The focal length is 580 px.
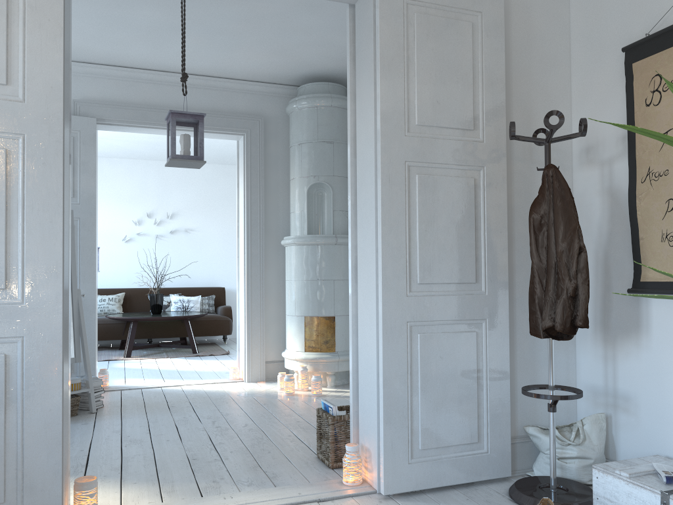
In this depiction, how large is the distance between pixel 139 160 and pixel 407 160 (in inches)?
286

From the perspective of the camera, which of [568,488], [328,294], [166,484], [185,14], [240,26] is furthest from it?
[328,294]

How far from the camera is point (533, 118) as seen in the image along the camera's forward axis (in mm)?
2963

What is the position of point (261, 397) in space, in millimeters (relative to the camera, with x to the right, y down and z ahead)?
(-605, 1089, 4730)

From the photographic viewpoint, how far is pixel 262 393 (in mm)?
4888

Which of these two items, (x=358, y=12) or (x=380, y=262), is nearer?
(x=380, y=262)

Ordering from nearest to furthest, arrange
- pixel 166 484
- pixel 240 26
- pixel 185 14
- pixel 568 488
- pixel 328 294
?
1. pixel 568 488
2. pixel 166 484
3. pixel 185 14
4. pixel 240 26
5. pixel 328 294

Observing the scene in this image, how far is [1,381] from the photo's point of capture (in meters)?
2.02

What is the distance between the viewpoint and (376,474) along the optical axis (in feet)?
8.61

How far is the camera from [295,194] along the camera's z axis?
17.4 ft

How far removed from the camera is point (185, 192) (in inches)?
362

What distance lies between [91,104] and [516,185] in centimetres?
379

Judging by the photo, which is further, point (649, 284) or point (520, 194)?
point (520, 194)

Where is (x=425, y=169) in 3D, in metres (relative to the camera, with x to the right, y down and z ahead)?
(0.41, -0.42, 2.65)

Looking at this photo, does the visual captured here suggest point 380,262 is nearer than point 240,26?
Yes

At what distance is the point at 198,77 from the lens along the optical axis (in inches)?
208

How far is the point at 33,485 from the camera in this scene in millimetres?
2060

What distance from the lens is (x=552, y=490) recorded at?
99.7 inches

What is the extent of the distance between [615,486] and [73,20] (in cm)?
436

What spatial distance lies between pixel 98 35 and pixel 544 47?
3262 millimetres

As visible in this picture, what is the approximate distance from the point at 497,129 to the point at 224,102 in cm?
335

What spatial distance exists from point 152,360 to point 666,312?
5.79 meters

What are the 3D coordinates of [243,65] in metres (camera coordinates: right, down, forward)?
(-0.81, -1.71, 5.05)
